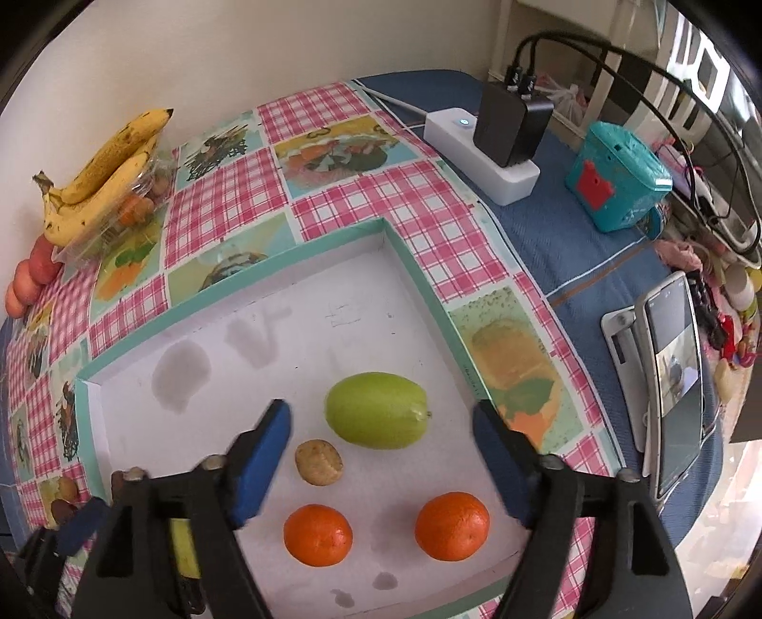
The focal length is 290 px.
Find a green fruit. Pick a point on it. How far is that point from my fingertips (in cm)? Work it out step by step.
Where the fingertips would meet: pixel (382, 407), depth ≈ 12.9 cm
Green fruit: pixel (371, 409), depth ≈ 12.5 cm
Forward = object depth − fingertip depth = 12.5 − 12.9 = -0.4 cm
Right of the fingertips ≈ -0.5 cm
Down from the fingertips ≈ 0.0 cm
Straight-line distance = √(forward² + right² + down²) = √((-0.4)² + (-0.5)² + 0.0²) = 0.6 cm
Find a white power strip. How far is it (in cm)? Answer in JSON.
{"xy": [448, 130], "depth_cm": 20.7}
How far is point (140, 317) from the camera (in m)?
0.18
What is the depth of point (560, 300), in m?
0.18
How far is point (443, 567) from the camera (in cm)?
12.3
